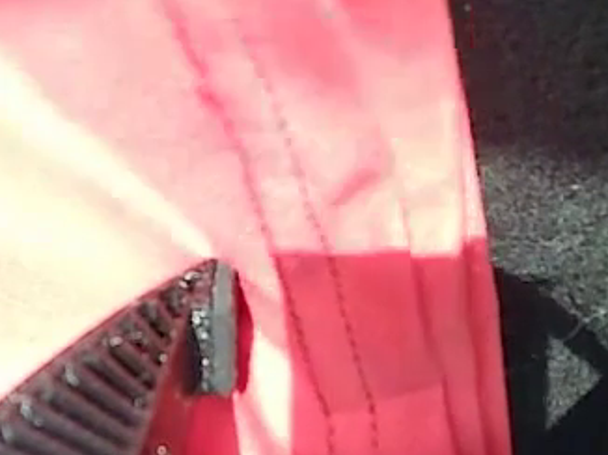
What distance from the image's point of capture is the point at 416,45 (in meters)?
0.121

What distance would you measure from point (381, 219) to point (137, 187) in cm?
3.8

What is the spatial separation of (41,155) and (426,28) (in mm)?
62

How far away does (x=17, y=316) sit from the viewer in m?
0.137

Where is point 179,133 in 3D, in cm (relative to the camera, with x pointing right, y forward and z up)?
(-1.9, 12.7, 1.4)

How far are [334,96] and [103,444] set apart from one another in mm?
57

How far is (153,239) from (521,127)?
6.1 centimetres

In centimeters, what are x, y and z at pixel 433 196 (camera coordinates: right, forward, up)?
(1.9, 12.5, 0.5)

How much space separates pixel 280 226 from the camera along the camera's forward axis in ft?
0.410

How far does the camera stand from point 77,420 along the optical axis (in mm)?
97

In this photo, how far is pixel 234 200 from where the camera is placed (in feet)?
0.415

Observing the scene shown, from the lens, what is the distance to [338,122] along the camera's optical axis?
12.2 cm

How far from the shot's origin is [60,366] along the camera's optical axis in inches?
4.13

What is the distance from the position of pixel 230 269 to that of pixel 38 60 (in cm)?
4.4

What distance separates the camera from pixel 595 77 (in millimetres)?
133

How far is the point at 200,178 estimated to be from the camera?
0.128 m

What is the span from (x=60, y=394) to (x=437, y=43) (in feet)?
0.230

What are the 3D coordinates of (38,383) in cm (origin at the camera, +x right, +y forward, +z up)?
(-3.2, 10.1, -1.9)
